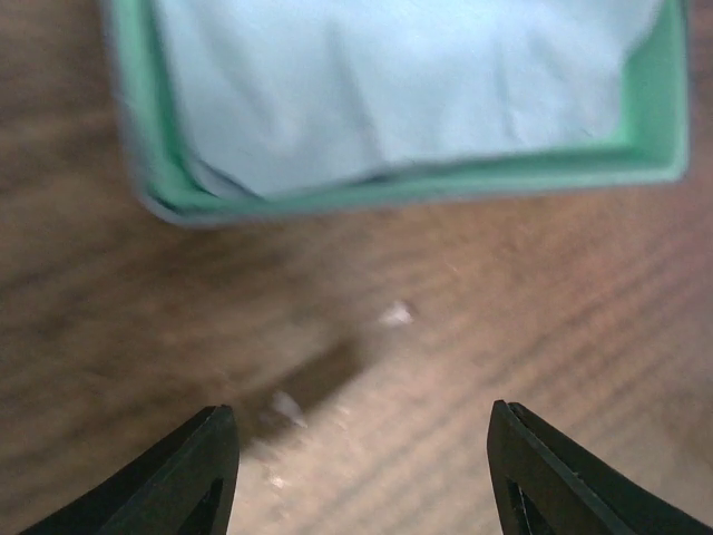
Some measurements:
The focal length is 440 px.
| lateral correction for the light blue cloth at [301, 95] | left |
| required vertical TCP shift to the light blue cloth, wrist frame (metres; use signs: + is down) | -0.066 |
| gripper advance to level with the light blue cloth (metres) | 0.036 |
